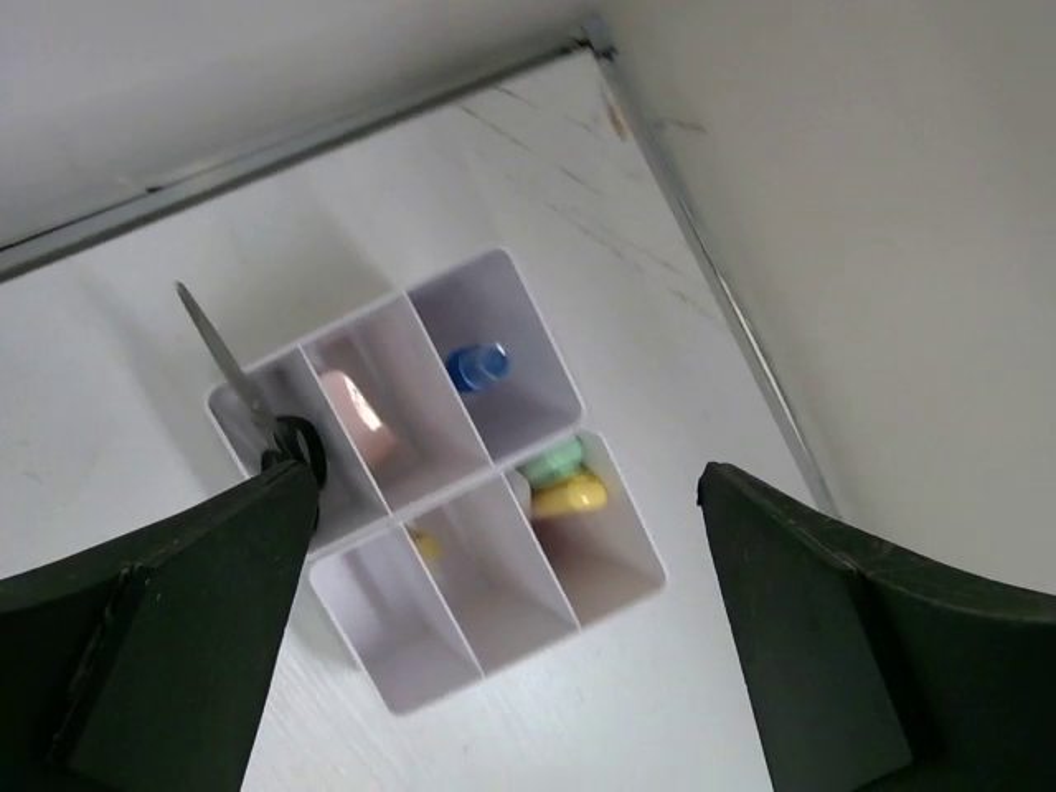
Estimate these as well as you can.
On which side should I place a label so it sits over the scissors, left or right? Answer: Left.
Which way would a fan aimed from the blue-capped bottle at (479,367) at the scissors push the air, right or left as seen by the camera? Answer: Left.
